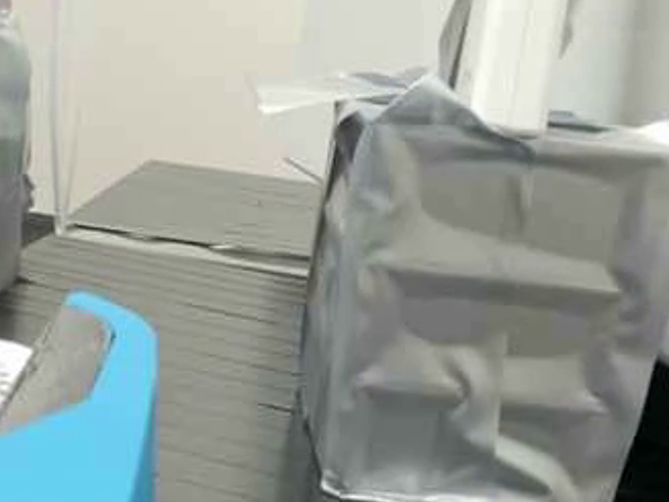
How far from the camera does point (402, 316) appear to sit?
25.6 centimetres

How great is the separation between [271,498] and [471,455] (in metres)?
0.060

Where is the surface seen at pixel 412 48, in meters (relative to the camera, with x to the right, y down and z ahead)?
(0.033, -0.088, 0.389)

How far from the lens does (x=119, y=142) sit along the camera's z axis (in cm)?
115.7

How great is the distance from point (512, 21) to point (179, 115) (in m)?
0.939

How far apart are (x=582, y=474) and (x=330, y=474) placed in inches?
2.89

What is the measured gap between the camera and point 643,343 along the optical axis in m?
0.264

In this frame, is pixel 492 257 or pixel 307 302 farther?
pixel 307 302

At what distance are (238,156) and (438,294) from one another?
2.987 ft

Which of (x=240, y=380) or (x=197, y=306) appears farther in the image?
(x=197, y=306)

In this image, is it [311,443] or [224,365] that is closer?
[311,443]

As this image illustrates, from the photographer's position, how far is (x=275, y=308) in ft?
1.389

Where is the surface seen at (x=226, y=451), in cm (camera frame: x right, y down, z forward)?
(-3.5, 6.4, 28.2)

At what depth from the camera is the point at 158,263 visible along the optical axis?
465 mm

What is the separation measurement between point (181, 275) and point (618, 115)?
0.227 meters

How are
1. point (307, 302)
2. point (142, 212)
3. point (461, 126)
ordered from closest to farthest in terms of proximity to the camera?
point (461, 126) → point (307, 302) → point (142, 212)

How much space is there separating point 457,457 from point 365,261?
0.219ft

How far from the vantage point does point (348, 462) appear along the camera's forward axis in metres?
0.266

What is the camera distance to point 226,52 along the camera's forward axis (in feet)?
3.649

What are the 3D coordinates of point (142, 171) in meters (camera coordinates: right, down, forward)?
(-0.155, -0.065, 0.704)

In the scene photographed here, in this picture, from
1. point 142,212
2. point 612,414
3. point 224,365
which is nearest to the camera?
point 612,414

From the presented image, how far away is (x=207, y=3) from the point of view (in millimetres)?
1100

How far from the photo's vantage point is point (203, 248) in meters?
0.505
